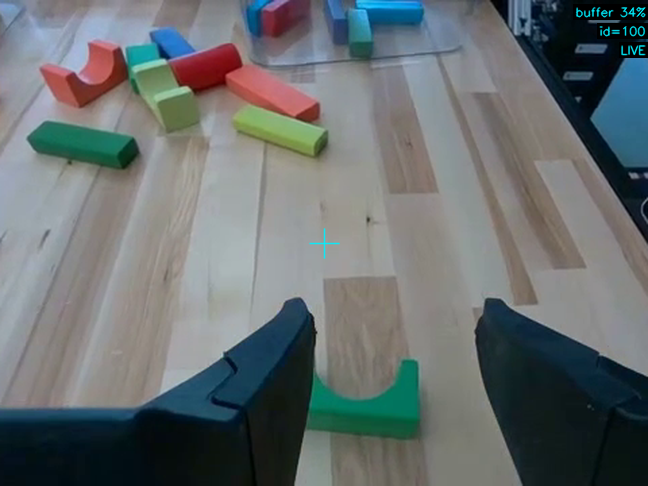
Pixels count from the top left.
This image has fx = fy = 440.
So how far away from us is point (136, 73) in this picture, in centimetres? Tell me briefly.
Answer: Estimated at 37.2 centimeters.
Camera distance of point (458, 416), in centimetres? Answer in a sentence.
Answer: It's 22.0 centimeters away.
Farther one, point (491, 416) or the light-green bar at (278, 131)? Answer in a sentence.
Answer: The light-green bar at (278, 131) lies farther out.
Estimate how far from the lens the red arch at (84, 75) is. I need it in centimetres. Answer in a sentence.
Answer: That's 39.4 centimeters.
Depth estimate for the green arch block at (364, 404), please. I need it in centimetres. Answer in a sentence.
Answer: It's 19.7 centimeters away.
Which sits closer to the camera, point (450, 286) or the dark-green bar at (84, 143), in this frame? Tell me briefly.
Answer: Going with point (450, 286).
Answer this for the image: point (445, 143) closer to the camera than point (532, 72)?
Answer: Yes.
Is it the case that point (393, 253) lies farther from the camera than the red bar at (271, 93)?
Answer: No.
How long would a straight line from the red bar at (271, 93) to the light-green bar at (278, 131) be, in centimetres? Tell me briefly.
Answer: Just about 4.9 centimeters.
